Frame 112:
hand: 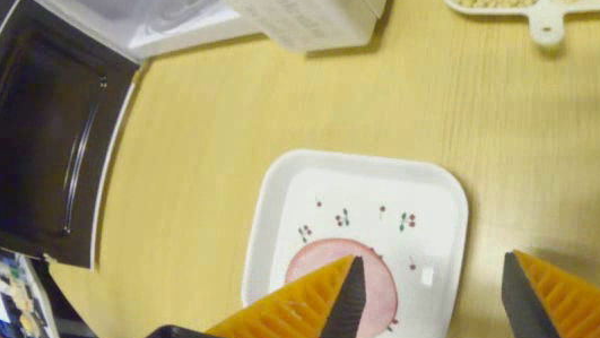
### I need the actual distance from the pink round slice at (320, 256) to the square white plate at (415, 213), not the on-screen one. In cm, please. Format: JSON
{"value_cm": 7.3}

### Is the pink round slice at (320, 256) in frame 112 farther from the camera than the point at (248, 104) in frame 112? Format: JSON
{"value": false}

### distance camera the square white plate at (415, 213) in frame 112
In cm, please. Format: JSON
{"value_cm": 21.0}

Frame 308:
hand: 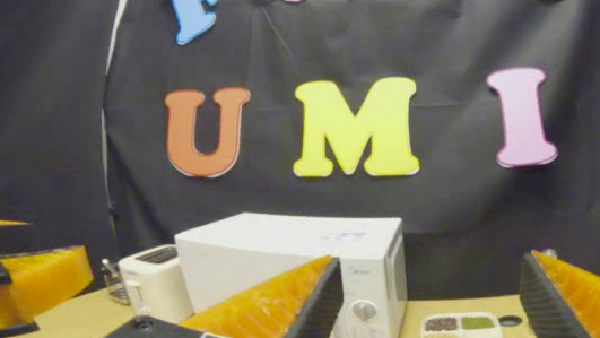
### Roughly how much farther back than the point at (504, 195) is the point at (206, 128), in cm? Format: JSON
{"value_cm": 28.1}

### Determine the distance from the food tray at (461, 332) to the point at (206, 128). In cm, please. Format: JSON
{"value_cm": 91.0}

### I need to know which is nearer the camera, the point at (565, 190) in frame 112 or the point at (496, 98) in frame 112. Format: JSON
{"value": "point at (565, 190) in frame 112"}

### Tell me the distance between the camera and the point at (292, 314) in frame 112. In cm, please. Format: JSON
{"value_cm": 11.2}

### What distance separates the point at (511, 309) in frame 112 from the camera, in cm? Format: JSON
{"value_cm": 11.5}

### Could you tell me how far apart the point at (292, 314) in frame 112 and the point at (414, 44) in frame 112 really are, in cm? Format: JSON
{"value_cm": 22.0}

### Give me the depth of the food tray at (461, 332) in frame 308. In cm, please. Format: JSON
{"value_cm": 61.9}

